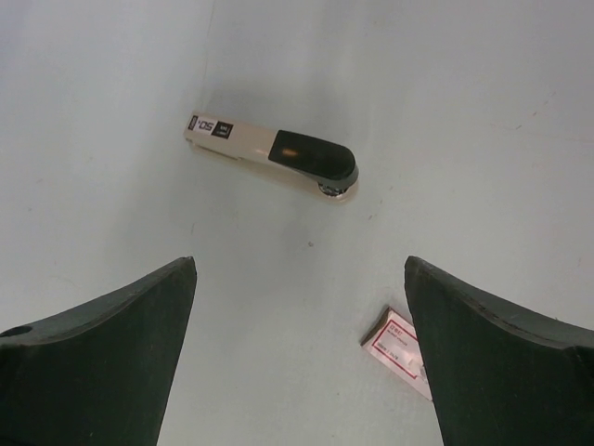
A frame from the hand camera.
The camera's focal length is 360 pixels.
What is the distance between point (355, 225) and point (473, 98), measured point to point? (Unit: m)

0.16m

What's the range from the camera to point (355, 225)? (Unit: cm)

32cm

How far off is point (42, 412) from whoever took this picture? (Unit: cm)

6cm

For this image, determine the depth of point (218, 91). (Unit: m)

0.34m

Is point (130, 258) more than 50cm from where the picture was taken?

no

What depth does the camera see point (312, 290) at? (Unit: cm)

31cm

